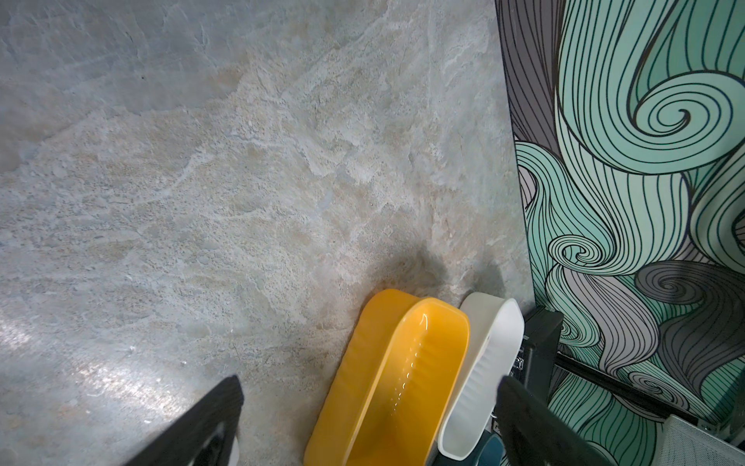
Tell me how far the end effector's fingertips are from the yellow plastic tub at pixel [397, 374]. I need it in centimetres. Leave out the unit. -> 31
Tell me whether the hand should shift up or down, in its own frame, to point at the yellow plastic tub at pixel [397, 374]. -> down
